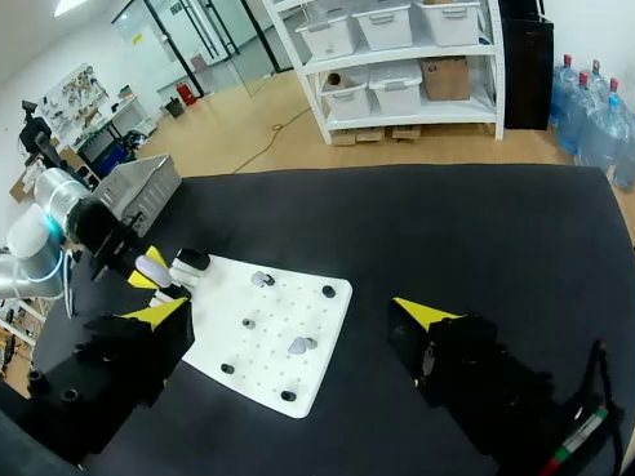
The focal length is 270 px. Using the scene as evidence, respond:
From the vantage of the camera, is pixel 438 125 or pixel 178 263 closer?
pixel 178 263

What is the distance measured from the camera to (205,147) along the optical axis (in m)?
2.50

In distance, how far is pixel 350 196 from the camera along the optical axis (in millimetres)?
384

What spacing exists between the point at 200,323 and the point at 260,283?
0.343ft

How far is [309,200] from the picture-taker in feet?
1.34

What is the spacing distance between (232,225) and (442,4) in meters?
1.27

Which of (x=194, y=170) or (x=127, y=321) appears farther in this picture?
(x=194, y=170)

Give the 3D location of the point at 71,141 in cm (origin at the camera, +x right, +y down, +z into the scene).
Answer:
(-367.4, -133.1, 263.8)

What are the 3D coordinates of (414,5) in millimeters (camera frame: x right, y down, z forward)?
(559, -1219, 996)

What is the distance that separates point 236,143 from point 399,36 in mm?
1721

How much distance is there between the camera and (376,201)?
0.36 m

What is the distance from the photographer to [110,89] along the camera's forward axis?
3073mm

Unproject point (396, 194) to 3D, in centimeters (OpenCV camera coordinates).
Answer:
(10.8, -5.8, 35.8)

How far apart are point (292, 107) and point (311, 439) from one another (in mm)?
2602

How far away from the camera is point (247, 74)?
10.363 ft

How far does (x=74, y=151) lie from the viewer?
2304 millimetres

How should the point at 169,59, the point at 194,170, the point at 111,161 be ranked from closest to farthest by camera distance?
the point at 194,170, the point at 111,161, the point at 169,59

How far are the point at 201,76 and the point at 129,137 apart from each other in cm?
156.1

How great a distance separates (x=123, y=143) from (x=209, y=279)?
424.5cm

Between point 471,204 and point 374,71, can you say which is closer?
point 471,204

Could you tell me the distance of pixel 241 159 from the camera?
2090 mm

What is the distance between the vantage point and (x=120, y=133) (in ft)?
11.20

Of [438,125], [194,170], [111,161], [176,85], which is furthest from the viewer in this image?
[176,85]
